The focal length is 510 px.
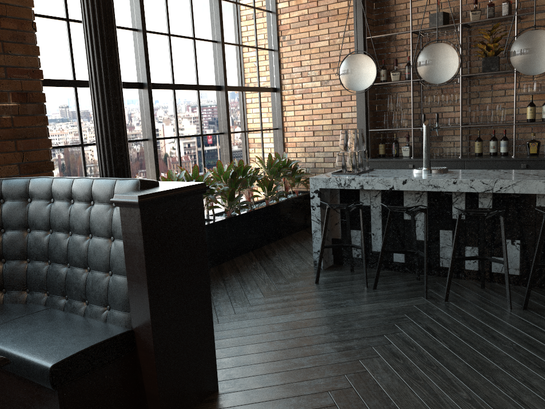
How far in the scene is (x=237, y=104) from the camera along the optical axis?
6374mm

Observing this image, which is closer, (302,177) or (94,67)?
(94,67)

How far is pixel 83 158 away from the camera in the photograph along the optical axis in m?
4.52

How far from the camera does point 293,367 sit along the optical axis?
9.86 ft

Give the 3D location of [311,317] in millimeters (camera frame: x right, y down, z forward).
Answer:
(290, 833, 3741)

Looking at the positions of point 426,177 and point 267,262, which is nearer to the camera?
point 426,177

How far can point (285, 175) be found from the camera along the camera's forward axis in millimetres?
6409

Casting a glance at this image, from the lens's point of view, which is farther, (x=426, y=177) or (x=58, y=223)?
(x=426, y=177)

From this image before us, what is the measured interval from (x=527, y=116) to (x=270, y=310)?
147 inches

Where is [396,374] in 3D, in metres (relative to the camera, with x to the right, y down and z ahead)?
(0.70, 0.95, 2.86)

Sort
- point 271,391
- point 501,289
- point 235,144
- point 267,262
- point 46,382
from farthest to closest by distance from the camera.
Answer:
1. point 235,144
2. point 267,262
3. point 501,289
4. point 271,391
5. point 46,382

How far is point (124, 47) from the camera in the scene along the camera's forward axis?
4.87m

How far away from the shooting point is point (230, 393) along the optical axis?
2758mm

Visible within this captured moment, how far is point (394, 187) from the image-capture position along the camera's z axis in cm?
436

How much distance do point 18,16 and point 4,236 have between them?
1.83 metres

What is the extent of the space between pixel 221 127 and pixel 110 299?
386 cm

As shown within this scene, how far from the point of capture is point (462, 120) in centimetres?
619

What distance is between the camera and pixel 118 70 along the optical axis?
3185mm

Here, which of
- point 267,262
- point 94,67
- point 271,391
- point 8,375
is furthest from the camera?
point 267,262

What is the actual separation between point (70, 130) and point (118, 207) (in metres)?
2.24

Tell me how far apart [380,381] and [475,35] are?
4690 mm

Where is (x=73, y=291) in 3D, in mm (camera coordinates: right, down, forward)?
(-1060, 463, 2692)

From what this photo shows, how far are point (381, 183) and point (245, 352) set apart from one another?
1972 mm
